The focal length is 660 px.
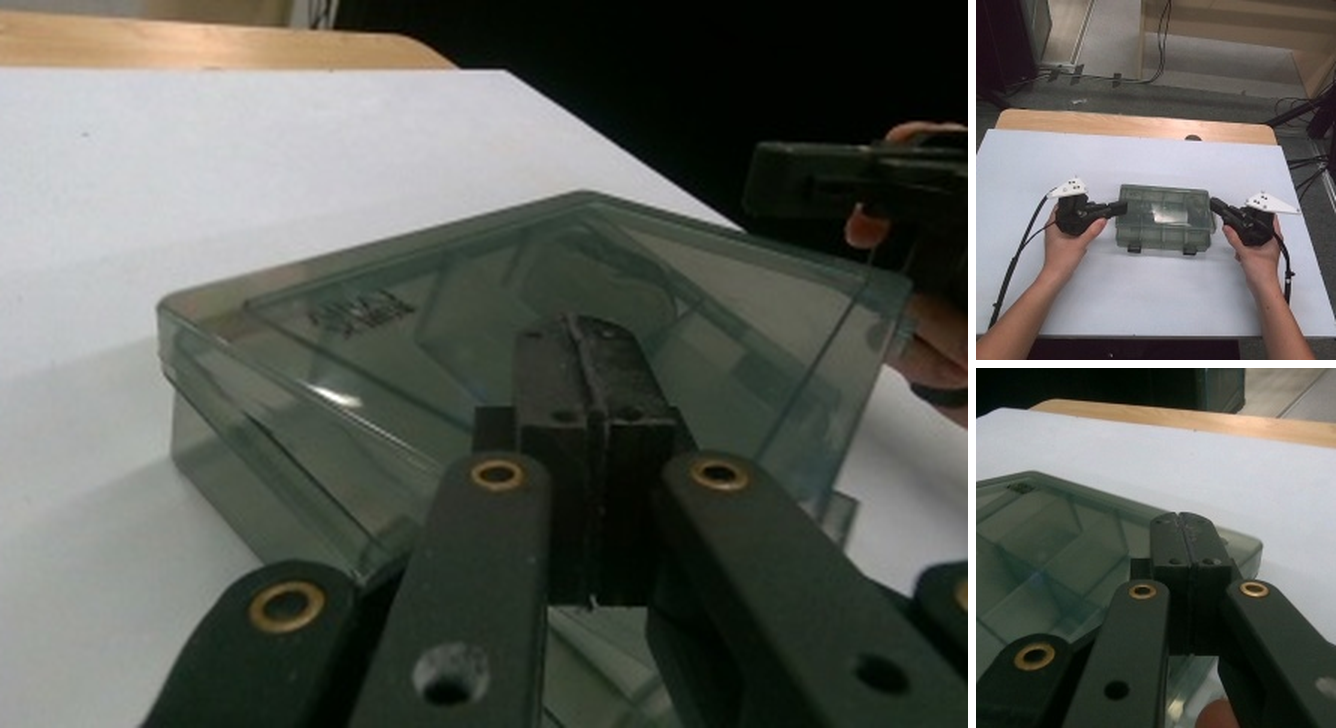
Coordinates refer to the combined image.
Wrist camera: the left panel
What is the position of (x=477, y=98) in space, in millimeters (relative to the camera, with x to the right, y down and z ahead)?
(-5, -188, 465)

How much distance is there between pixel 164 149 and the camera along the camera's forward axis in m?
0.271

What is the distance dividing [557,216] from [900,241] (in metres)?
0.137

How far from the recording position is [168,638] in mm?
138

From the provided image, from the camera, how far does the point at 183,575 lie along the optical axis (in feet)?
0.488

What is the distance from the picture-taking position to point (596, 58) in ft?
3.212

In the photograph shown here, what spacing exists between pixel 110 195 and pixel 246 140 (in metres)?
0.082

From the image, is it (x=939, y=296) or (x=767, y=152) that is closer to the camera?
(x=767, y=152)

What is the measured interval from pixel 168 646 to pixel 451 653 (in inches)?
4.44

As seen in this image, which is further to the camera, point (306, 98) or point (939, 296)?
point (306, 98)

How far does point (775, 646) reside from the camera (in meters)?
0.050

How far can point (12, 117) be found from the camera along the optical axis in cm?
24.8

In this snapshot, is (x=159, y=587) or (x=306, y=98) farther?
(x=306, y=98)

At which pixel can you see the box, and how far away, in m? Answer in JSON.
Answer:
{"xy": [463, 320], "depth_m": 0.201}

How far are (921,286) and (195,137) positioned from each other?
12.18 inches

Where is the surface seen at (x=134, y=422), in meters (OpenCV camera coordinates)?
(-0.091, 0.015, 0.172)

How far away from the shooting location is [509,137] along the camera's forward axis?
43.4 cm

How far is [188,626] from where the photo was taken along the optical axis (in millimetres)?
141
